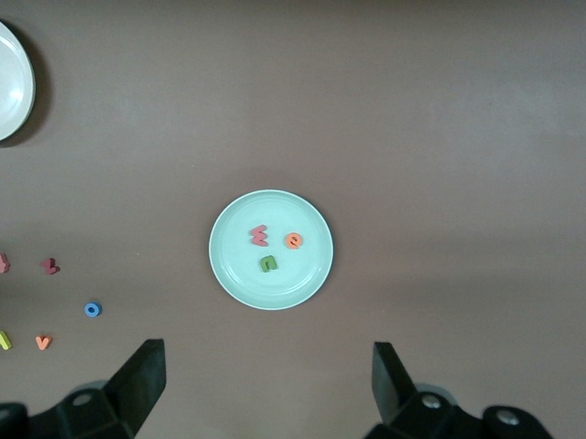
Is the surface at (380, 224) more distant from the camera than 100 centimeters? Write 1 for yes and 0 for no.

0

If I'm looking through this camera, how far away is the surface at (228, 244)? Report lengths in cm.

Around 58.7 centimeters

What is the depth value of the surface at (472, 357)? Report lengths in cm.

Around 61.6 centimeters

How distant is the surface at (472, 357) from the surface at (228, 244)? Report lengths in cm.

Around 46.6 centimeters

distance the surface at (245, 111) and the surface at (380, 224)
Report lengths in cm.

Around 28.4 centimeters

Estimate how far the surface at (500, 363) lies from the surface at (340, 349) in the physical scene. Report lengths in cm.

Around 28.2 centimeters

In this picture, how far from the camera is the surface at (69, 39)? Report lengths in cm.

Around 55.1 centimeters

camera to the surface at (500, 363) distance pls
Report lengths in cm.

Around 61.6 centimeters

